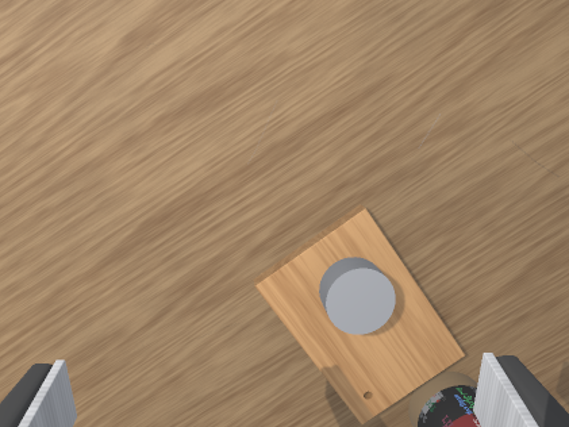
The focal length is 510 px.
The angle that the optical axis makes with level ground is 75 deg.
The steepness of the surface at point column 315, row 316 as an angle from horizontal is 0 deg.
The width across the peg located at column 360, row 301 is 1.4 in.
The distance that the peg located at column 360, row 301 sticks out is 0.7 in.
